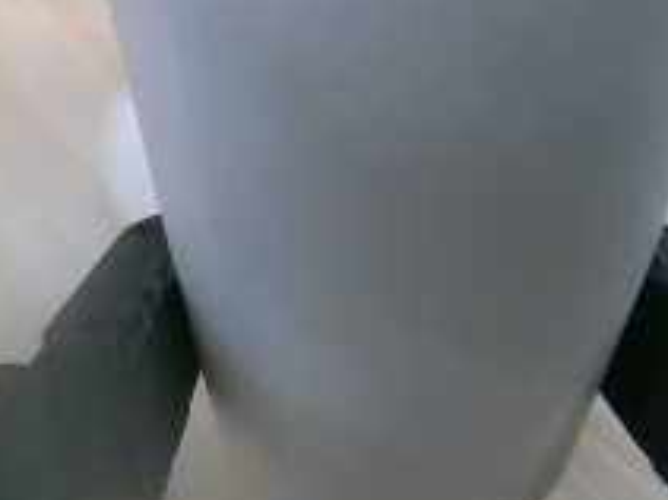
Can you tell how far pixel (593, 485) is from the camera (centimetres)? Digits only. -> 15.5
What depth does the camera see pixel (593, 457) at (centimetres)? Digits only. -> 15.9
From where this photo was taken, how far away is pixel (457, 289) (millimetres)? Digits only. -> 61
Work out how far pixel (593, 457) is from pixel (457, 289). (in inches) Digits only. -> 4.7
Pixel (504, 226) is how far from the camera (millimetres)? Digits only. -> 57
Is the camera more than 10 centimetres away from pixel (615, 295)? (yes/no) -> no
